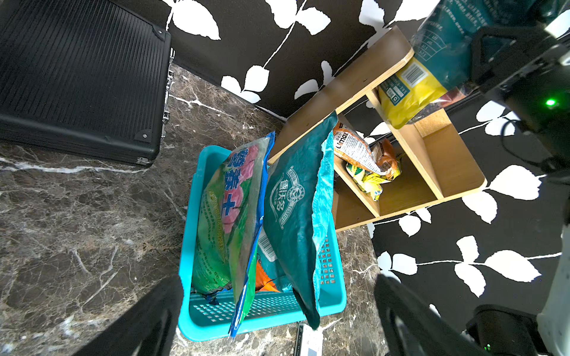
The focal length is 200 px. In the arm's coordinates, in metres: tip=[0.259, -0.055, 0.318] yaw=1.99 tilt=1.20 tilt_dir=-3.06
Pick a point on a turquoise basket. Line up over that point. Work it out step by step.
Turquoise basket: pixel (204, 320)
Where the gripper would land: (142, 309)
Gap right in the image ≈ 0.057 m
Gap up in the image ≈ -0.011 m
Image right, in the arm's axes = (cos(yaw), sin(yaw)) = (cos(1.99), sin(1.99)) = (-0.407, 0.913)
Image up, in the arm's axes = (-sin(yaw), cos(yaw)) = (-0.913, -0.407)
Move = gap right × image right + gap up × image up = 0.057 × (-0.407, 0.913) + (-0.011) × (-0.913, -0.407) = (-0.013, 0.057) m
New position = tip + move = (0.259, -0.055) + (-0.013, 0.057) = (0.246, 0.002) m
Length of the move = √((-0.013)² + 0.057²) = 0.058 m
Already lined up (within 0.02 m)? 0.058 ≥ 0.02, so no
